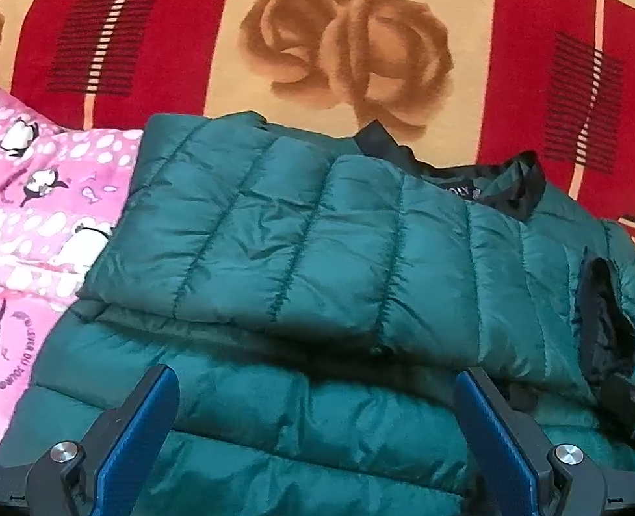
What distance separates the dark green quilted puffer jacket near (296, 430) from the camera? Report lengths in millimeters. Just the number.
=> 159
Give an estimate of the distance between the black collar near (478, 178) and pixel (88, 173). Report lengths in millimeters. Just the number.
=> 338
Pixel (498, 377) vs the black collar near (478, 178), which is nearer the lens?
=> pixel (498, 377)
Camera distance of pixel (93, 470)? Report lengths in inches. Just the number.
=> 2.5
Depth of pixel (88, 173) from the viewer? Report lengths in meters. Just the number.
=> 0.294
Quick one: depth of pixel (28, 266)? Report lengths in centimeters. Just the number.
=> 21.5
